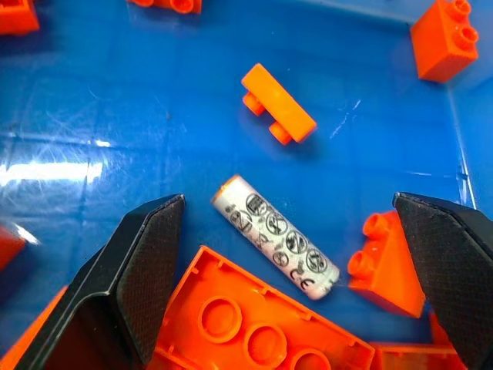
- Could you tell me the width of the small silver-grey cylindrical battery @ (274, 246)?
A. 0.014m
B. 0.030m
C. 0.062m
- A
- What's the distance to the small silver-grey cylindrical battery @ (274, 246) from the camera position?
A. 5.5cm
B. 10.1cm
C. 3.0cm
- B
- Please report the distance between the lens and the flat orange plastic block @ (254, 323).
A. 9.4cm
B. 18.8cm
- A
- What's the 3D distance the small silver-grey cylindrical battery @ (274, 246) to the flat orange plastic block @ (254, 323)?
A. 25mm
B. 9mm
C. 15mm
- A
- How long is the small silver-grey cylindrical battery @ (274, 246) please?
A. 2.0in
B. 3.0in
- A
